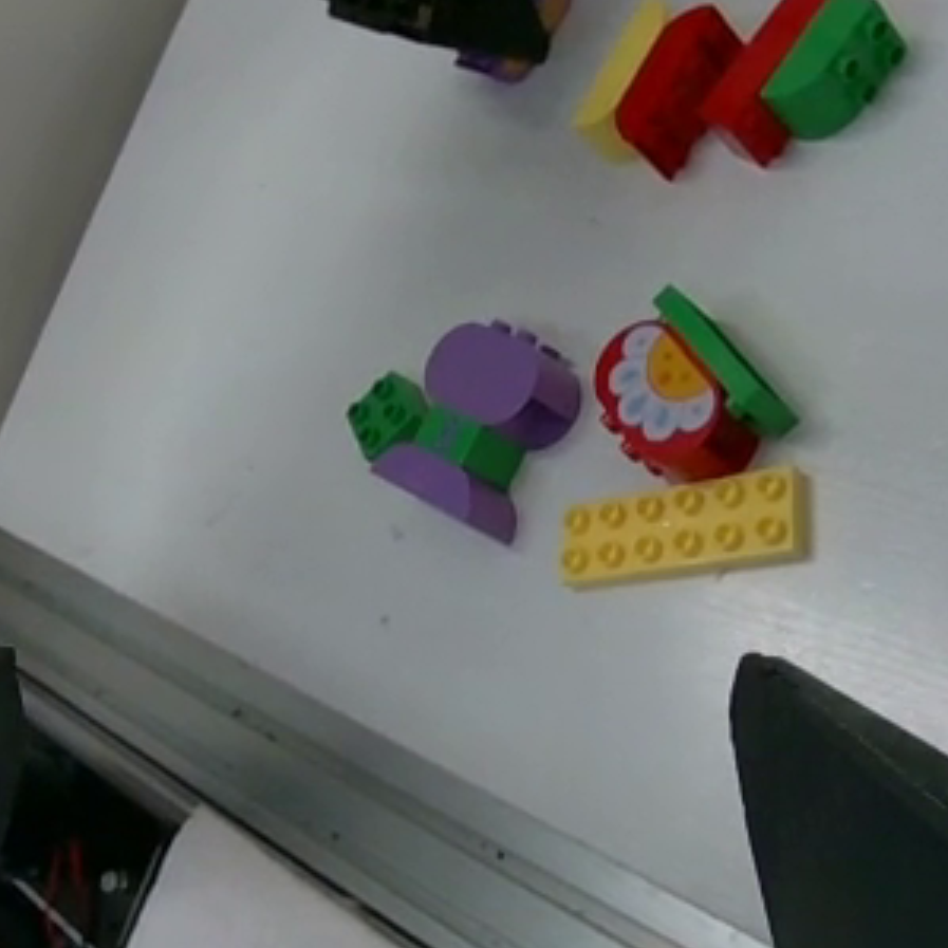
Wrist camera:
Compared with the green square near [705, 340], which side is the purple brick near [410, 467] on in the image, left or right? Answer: Left
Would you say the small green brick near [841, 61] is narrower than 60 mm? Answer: Yes
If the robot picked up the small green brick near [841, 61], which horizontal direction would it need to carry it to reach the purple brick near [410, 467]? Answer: Left
